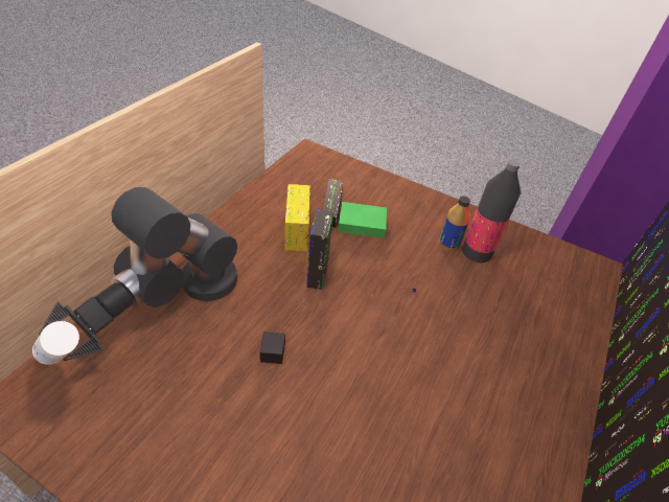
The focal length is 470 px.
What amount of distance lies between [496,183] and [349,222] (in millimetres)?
416

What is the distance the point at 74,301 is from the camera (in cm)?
133.9

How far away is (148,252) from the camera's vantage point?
3.017 ft

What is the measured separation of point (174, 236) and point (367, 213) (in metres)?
0.629

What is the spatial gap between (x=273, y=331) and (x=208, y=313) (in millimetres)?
166

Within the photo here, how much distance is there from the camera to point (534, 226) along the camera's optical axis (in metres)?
2.713

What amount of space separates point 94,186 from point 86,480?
714 millimetres

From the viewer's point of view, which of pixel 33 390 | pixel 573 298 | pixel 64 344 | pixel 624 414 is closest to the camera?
pixel 64 344

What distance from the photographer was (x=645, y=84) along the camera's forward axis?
4.832 ft

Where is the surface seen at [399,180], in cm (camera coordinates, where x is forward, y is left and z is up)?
(160.6, -22.1, 23.9)

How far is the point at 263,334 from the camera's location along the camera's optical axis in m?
1.073

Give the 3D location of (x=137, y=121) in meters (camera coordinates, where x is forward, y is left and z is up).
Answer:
(1.271, 0.528, 0.346)

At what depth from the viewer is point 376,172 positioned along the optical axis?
1.629m

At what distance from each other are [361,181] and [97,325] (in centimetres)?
92.6

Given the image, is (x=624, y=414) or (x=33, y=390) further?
(x=33, y=390)

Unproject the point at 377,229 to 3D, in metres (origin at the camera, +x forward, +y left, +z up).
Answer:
(1.373, -0.126, 0.062)

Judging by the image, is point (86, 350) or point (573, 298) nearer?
point (86, 350)

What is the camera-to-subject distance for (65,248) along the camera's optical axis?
1.234 metres

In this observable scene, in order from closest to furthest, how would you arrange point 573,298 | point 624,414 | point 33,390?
point 624,414, point 33,390, point 573,298

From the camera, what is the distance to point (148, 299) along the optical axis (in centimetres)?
103.5

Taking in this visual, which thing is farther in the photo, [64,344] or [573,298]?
[573,298]

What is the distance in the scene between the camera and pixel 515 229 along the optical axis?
1.474 meters

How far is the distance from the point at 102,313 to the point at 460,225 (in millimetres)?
909
